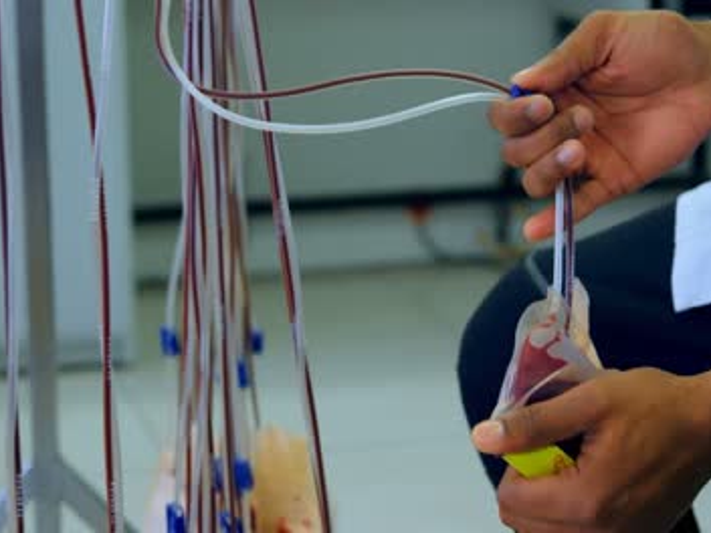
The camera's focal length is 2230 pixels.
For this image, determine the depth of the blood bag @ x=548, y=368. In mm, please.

~1557 mm

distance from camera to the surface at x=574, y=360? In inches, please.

~61.6 in

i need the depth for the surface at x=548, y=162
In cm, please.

~162.7 cm

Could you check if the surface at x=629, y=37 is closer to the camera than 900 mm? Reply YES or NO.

NO

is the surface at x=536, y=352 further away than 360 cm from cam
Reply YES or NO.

NO

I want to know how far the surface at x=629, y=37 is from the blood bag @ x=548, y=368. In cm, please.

~35.2 cm

